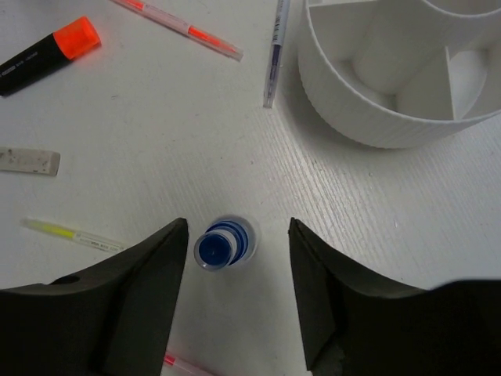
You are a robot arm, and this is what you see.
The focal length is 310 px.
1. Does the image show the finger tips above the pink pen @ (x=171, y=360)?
Yes.
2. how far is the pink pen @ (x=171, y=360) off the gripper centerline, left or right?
5.8 cm to the left.
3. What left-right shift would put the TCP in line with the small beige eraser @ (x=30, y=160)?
18.7 cm to the left.
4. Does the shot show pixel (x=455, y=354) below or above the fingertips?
Below.
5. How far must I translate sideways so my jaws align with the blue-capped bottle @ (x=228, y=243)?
0.3 cm to the left.
